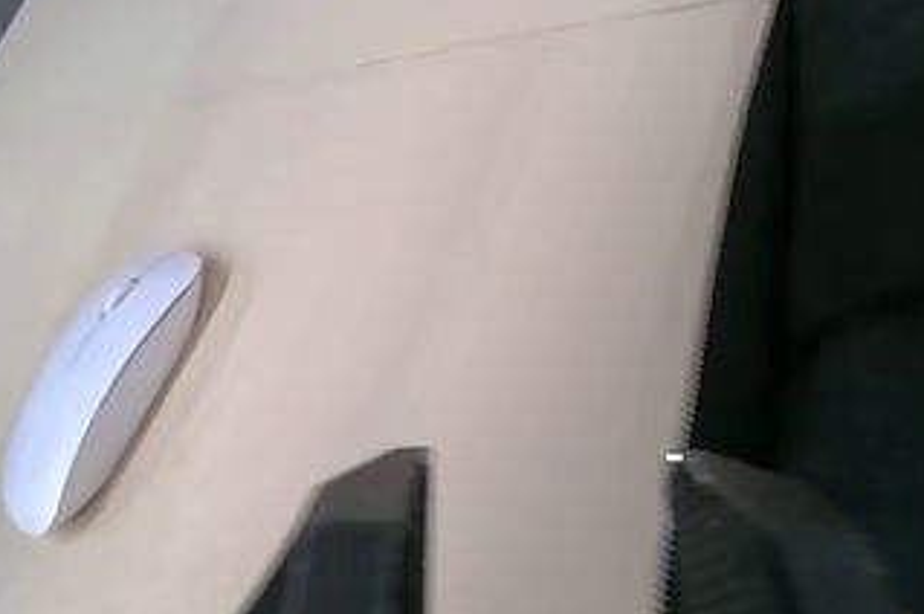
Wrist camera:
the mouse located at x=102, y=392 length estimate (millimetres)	109
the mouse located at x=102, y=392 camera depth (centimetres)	37
